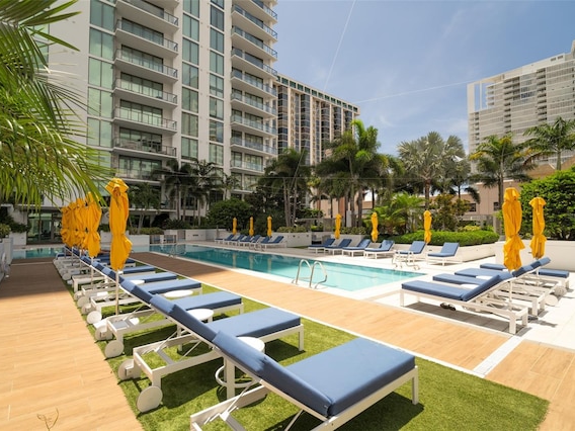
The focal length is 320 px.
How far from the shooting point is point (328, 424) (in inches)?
92.6

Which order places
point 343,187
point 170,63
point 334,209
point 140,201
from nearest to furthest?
point 343,187, point 140,201, point 170,63, point 334,209

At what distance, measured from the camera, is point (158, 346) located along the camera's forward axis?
3.82 m

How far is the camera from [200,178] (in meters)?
31.8

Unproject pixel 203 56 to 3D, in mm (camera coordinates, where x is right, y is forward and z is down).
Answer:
(-9594, 36097, -18245)

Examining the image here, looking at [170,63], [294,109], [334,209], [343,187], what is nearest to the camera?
[343,187]

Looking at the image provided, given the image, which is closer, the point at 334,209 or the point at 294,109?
the point at 334,209

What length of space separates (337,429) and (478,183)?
45.4m

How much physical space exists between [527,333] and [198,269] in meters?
10.0

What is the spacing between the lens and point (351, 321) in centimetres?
584

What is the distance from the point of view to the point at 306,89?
79207 mm

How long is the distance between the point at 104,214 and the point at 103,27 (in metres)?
17.5

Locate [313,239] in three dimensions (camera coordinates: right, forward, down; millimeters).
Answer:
(2011, 25204, 1878)

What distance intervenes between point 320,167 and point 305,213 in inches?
725

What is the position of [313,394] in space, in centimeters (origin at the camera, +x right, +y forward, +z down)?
(19, 235, 132)

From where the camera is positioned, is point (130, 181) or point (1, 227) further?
point (130, 181)

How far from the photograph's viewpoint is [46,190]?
270 cm

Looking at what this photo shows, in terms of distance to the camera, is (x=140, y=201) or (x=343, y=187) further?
(x=140, y=201)

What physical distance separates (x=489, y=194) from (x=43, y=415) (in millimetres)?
49767

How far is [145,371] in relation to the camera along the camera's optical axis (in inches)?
135

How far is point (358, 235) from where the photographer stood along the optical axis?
69.8ft

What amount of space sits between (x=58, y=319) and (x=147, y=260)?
972cm

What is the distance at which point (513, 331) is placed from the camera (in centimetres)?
519
